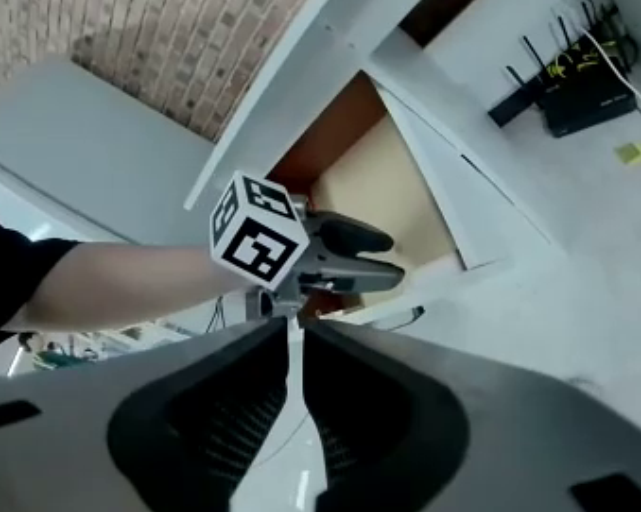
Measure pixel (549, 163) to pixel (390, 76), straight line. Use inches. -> approx. 28.6 inches
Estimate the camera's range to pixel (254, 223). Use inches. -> approx. 9.3 inches
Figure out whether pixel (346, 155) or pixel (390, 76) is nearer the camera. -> pixel (390, 76)
